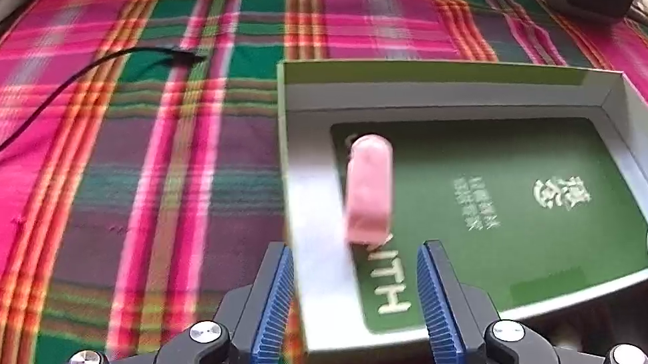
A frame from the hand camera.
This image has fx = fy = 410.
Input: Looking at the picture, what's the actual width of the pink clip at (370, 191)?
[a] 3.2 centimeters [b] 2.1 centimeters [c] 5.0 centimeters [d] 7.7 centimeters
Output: b
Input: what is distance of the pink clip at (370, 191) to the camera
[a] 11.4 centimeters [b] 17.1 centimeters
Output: b
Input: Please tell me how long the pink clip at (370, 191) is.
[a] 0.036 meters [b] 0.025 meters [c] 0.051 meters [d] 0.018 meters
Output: c
